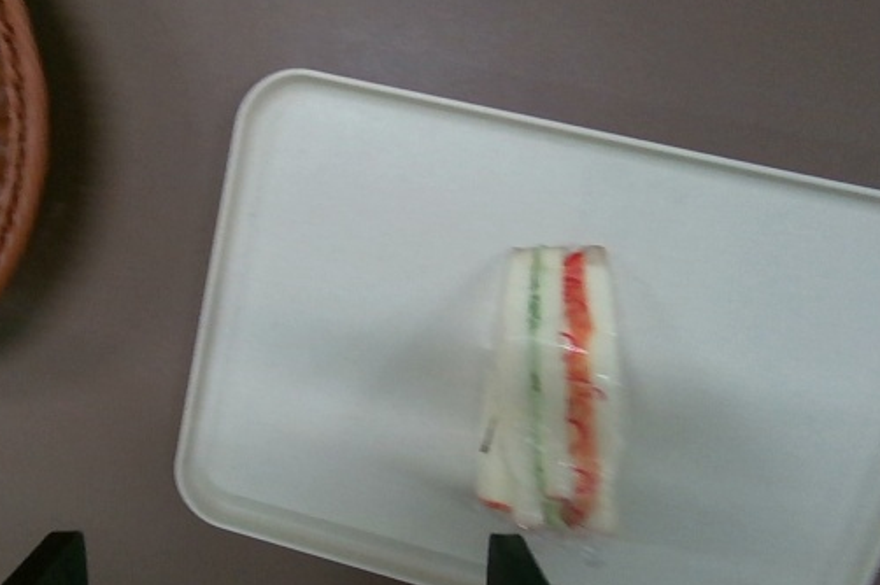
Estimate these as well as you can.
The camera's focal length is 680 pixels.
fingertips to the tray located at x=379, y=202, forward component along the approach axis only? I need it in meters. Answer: 0.218 meters
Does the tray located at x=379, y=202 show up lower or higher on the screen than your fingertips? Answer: higher
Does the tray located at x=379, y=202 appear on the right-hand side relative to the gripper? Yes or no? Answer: yes
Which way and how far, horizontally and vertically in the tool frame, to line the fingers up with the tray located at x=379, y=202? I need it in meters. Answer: 0.033 meters right and 0.083 meters up
